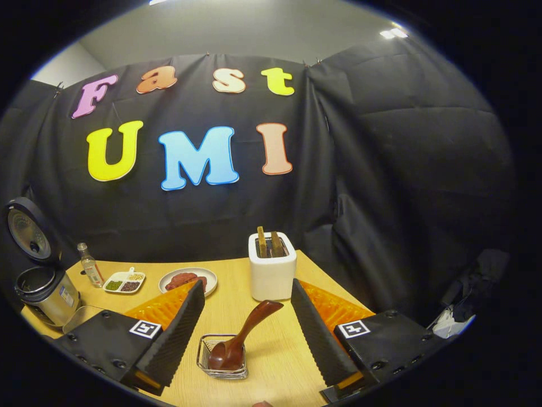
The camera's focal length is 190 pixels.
How far does the white box at column 271, row 271 lie from the point of view of this shot? Tell me briefly.
It's roughly 43.2 centimeters from the lens.

Checking: how far is the divided dish at column 125, row 281 from my camera right now? Tell me briefly.
45.3 centimeters.

how far away is the spot at pixel column 267, row 208 from the camera in this shot
Tell me briefly.
It's 93.9 centimeters away.

What depth would a depth sensor at the camera report for the spot at pixel column 286, row 275? Tell me briefly.
The camera is 43.9 centimeters from the spot at pixel column 286, row 275.

Along the optical axis, what's the offset from the spot at pixel column 197, row 196 to the spot at pixel column 305, row 95? Tell me briefly.
Just about 14.4 centimeters.

How far is it from the divided dish at column 125, row 281 over to the white box at column 271, row 271? Tell me briefly.
I'd say 55.6 centimeters.

What's the z-distance of the spot at pixel column 343, row 197 from the camera? Tell me briefly.
Approximately 93.7 centimeters.

Please compute the straight-line distance between the spot at pixel column 299, row 121 and the spot at pixel column 305, row 95. Tell me briefly.
Around 23.7 centimeters, point to point.

